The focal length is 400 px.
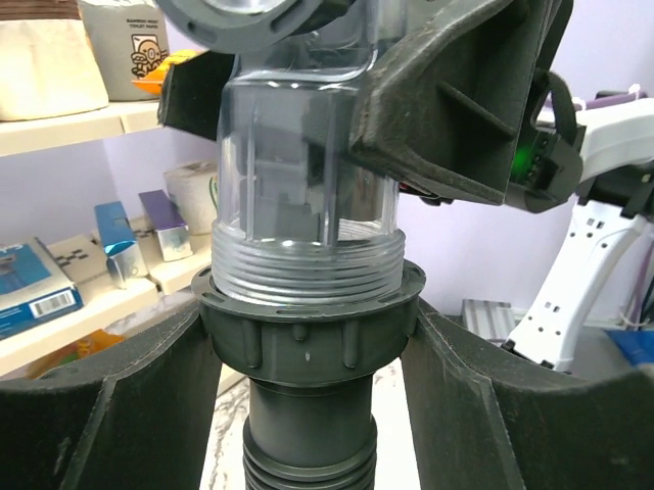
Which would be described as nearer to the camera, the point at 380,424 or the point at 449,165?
the point at 449,165

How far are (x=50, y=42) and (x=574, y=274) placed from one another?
23.37 inches

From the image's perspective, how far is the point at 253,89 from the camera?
0.301ft

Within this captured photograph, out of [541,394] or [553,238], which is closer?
[541,394]

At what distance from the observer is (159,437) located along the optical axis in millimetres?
88

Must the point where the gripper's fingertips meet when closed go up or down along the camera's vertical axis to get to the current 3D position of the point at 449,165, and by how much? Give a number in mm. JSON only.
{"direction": "up", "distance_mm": 44}

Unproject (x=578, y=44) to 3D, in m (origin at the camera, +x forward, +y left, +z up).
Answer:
(0.574, -0.362, 0.299)

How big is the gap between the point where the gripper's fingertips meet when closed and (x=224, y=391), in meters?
0.548

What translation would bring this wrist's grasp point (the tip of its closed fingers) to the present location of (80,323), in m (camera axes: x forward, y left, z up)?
(0.284, 0.266, -0.061)

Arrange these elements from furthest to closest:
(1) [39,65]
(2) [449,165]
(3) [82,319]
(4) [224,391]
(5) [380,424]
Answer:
(4) [224,391] > (5) [380,424] > (3) [82,319] > (1) [39,65] > (2) [449,165]

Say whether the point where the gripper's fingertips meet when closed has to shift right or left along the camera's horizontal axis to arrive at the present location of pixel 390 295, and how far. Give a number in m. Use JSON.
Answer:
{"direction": "right", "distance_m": 0.022}

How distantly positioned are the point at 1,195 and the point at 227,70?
70.7cm

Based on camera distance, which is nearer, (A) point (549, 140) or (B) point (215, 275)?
(B) point (215, 275)

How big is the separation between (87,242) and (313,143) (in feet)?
2.093

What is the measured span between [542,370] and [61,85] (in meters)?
0.486

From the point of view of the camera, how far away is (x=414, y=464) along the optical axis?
1.699 ft

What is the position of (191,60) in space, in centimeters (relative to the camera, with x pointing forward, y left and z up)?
(10.5, 3.6, 5.0)

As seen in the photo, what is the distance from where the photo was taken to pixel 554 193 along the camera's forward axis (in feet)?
0.841

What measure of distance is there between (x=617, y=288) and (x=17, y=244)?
3.172ft

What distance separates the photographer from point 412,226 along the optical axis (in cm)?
76.9

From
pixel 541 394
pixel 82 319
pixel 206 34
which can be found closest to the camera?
pixel 541 394

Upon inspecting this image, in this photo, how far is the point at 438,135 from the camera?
10.9cm

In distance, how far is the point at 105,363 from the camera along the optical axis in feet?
0.268

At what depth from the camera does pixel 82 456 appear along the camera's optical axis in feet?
0.203

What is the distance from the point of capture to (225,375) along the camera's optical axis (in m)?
0.634

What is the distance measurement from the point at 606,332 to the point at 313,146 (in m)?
0.820

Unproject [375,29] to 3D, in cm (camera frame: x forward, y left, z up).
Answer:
(9.1, -1.1, 5.1)
